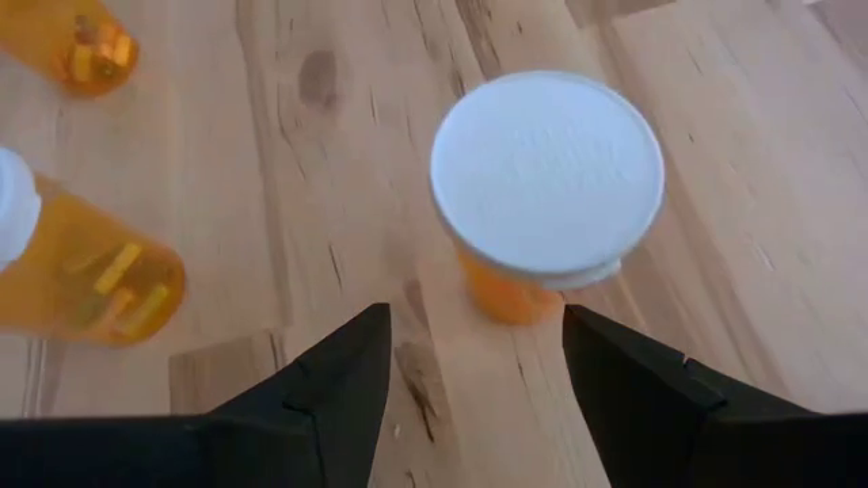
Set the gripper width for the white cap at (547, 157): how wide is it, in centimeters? 4.4 centimeters
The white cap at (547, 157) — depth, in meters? 0.086 meters
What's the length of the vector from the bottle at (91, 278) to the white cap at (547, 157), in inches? 5.1 inches
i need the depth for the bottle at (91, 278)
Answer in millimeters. 123 millimeters
